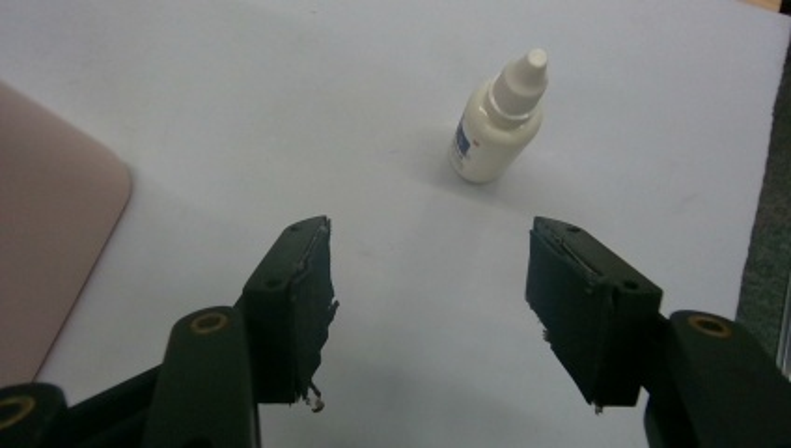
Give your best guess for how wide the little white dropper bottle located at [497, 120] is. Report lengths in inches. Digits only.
1.2

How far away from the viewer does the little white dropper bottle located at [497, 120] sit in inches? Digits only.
6.1

